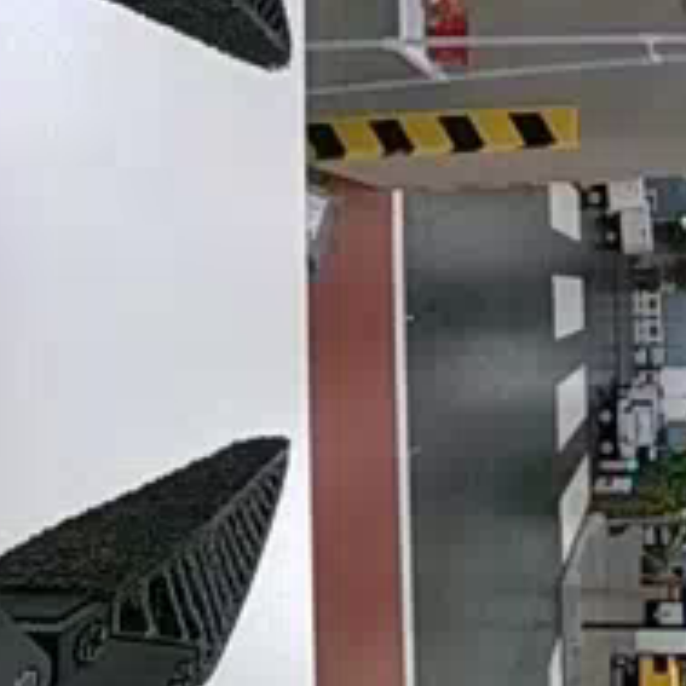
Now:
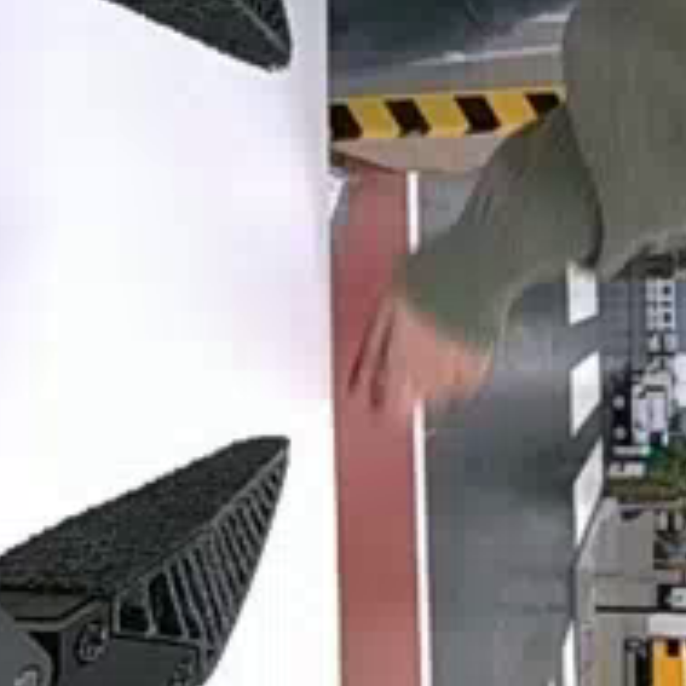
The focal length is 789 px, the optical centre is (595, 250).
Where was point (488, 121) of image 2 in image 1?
[472, 141]
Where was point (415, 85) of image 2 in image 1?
[400, 104]
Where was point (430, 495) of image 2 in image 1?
[414, 513]
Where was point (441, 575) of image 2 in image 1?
[425, 593]
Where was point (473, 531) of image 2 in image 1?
[458, 549]
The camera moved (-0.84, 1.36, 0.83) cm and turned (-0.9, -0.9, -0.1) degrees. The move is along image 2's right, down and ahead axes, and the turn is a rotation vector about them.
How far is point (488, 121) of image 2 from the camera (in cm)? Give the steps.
Same point in image 1: (472, 141)
Lens distortion: small
With the camera's turn undone = (472, 141) rotated by (0.9, 0.9, 0.1) degrees = (485, 128)
Disparity in y = 128 − 121 = 7 px, too small to triangulate
Estimated depth ≈ 205.2 cm
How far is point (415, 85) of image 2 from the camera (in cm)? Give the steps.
Same point in image 1: (400, 104)
Lens distortion: small
With the camera's turn undone = (400, 104) rotated by (0.9, 0.9, 0.1) degrees = (413, 91)
Disparity in y = 91 − 85 = 6 px, too small to triangulate
Estimated depth ≈ 202.8 cm
